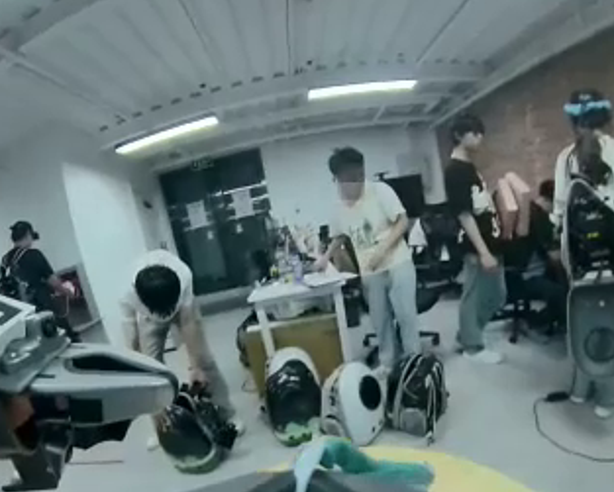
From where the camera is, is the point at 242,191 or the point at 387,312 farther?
the point at 242,191

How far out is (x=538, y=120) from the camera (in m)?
2.89

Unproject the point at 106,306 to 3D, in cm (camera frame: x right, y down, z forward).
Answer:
(-218.8, 56.8, 280.8)

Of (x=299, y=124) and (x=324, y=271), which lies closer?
(x=324, y=271)

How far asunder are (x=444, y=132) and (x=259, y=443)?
530.0cm

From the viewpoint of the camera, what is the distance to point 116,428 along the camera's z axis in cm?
18.9

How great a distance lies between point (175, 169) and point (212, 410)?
454.5 centimetres

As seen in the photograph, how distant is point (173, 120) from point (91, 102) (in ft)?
3.13

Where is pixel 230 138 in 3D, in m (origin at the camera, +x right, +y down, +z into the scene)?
(-1.181, -1.731, 4.660)

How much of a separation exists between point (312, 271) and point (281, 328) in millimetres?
548

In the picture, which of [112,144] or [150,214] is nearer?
[112,144]

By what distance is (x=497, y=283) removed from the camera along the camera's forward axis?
5.934 ft

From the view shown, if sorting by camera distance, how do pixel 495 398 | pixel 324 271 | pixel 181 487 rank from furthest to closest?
pixel 324 271, pixel 495 398, pixel 181 487

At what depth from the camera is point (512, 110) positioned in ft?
10.79

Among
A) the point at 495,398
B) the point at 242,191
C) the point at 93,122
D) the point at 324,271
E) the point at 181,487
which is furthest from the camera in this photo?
the point at 242,191

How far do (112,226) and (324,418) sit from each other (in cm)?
344.1

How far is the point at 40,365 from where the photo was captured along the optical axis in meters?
0.16

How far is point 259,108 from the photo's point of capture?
4093 millimetres

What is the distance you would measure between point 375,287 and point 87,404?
1.81m

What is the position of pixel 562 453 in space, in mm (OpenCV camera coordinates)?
(1231, 886, 905)

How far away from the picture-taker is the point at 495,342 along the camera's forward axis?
2119mm

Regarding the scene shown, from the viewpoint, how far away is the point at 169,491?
110.4 cm

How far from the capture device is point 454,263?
3308mm
